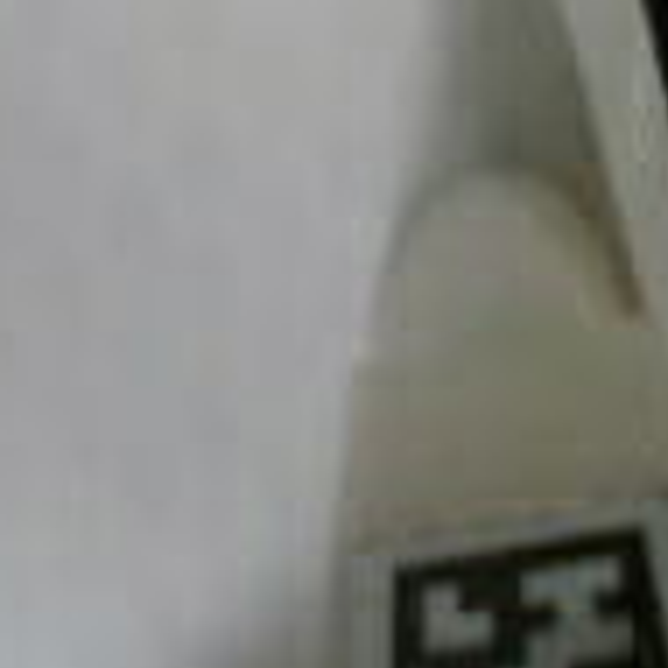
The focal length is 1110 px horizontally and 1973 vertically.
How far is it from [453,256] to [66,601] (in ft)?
0.20

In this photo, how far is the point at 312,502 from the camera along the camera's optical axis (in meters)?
0.14

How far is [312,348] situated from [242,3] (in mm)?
25

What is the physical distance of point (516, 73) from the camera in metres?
0.13

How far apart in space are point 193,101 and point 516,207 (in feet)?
0.13

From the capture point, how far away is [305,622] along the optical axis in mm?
143

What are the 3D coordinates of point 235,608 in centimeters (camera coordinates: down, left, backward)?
(2.0, 1.3, -14.5)

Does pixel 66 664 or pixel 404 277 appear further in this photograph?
pixel 66 664

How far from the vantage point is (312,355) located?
0.14 m

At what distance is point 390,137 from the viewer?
131mm

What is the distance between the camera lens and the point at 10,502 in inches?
5.76

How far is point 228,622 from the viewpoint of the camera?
14.5cm

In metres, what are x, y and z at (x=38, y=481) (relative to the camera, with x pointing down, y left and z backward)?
(0.010, 0.037, -0.145)

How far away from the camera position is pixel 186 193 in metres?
0.14

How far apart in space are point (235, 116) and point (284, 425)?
0.075 feet

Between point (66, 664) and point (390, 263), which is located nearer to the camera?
point (390, 263)

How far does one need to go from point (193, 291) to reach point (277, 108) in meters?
0.02

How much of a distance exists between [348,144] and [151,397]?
0.102 feet

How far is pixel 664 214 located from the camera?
11.1cm

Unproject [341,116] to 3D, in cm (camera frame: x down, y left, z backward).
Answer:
(-1.4, -0.1, -13.1)
